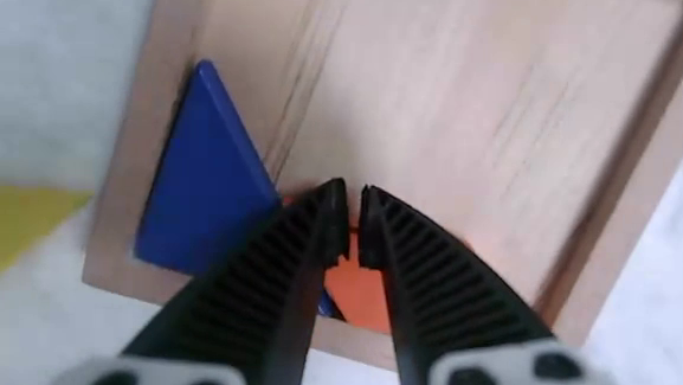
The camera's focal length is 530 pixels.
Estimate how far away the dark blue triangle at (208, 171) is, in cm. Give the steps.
Real size ≈ 2.7 cm
Endpoints: (161, 157), (275, 193)
Size in pixels = √((275 - 161)² + (193 - 157)²) = 120 px
Depth = focal length · real size / size in pixels = 530 · 2.7 / 120 = 11.9 cm
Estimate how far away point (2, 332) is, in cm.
13.6
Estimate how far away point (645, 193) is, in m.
0.133
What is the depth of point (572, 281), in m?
0.139
